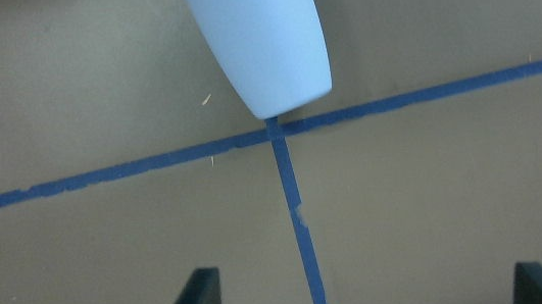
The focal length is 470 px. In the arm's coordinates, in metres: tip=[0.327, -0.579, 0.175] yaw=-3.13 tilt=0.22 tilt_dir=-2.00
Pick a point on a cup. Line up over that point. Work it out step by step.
Cup: pixel (256, 17)
Where the gripper would land: (324, 210)
Error right in the picture ~ -0.044 m
Error up in the picture ~ 0.120 m
Picture right, in the arm's axes = (cos(yaw), sin(yaw)) = (cos(-3.13), sin(-3.13)) = (-1.000, -0.012)
Picture up, in the arm's axes = (-sin(yaw), cos(yaw)) = (0.012, -1.000)
Move = error right * picture right + error up * picture up = -0.044 * (-1.000, -0.012) + 0.120 * (0.012, -1.000) = (0.045, -0.119) m
Target = tip + move = (0.327, -0.579) + (0.045, -0.119) = (0.372, -0.698) m
Distance to move = sqrt(0.045**2 + (-0.119)**2) = 0.127 m
Already lined up (within 0.02 m)? 0.127 >= 0.02, so no
